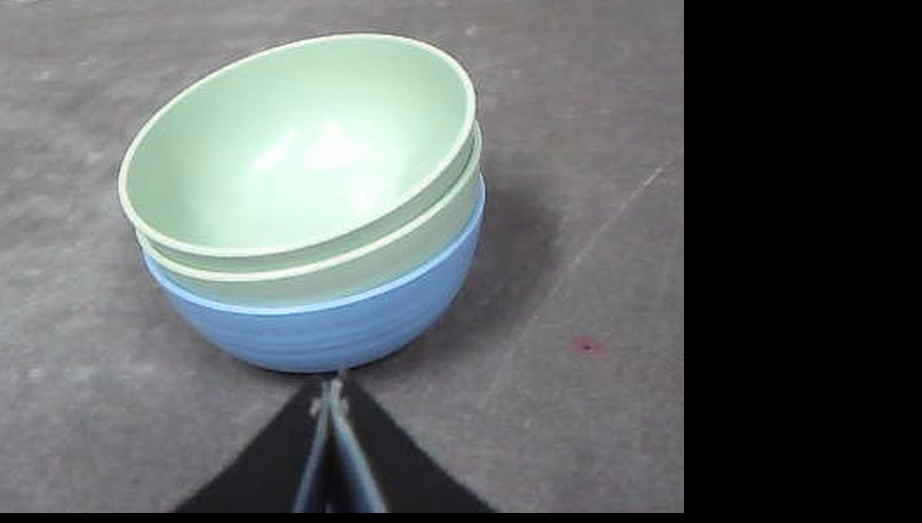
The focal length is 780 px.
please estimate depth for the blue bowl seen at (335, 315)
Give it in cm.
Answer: Somewhere near 26.0 cm.
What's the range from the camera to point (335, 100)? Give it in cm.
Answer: Roughly 35.3 cm.
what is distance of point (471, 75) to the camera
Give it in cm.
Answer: Approximately 50.6 cm.
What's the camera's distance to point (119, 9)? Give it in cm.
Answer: It's 75.0 cm away.
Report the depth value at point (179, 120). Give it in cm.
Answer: Estimated at 33.0 cm.
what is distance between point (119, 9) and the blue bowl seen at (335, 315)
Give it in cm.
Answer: Roughly 59.2 cm in a straight line.
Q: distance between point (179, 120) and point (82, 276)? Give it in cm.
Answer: 11.1 cm
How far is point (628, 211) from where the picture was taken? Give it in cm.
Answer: It's about 36.4 cm away.
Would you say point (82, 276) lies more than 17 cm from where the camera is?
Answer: Yes.
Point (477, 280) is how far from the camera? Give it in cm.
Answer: About 34.3 cm from the camera.
